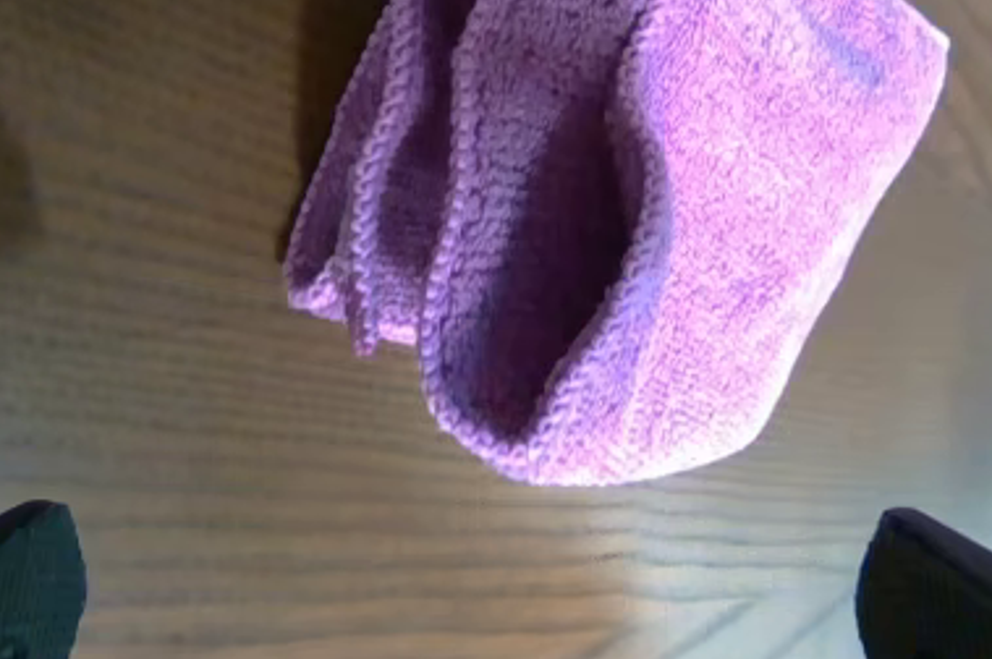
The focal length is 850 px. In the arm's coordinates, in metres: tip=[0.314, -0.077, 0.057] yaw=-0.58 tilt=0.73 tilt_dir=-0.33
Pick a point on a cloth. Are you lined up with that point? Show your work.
Cloth: at (632, 116)
Going straight down, the gripper lands at: (192, 355)
Gap right in the image ≈ 0.051 m
Gap up in the image ≈ 0.041 m
Image right, in the arm's axes = (cos(yaw), sin(yaw)) = (cos(-0.58), sin(-0.58)) = (0.836, -0.548)
Image up, in the arm's axes = (-sin(yaw), cos(yaw)) = (0.548, 0.836)
Move = gap right × image right + gap up × image up = 0.051 × (0.836, -0.548) + 0.041 × (0.548, 0.836) = (0.065, 0.006) m
New position = tip + move = (0.314, -0.077) + (0.065, 0.006) = (0.379, -0.071) m
Distance to move = √(0.065² + 0.006²) = 0.065 m
Lined up (within 0.02 m)? 0.065 ≥ 0.02, so no
